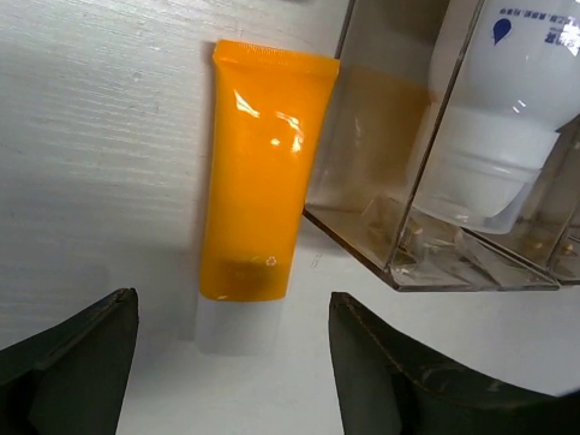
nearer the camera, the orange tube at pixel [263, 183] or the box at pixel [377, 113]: The orange tube.
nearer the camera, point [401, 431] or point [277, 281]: Point [401, 431].
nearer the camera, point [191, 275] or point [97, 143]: Point [97, 143].
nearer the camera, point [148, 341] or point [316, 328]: Point [148, 341].
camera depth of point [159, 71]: 6 in.
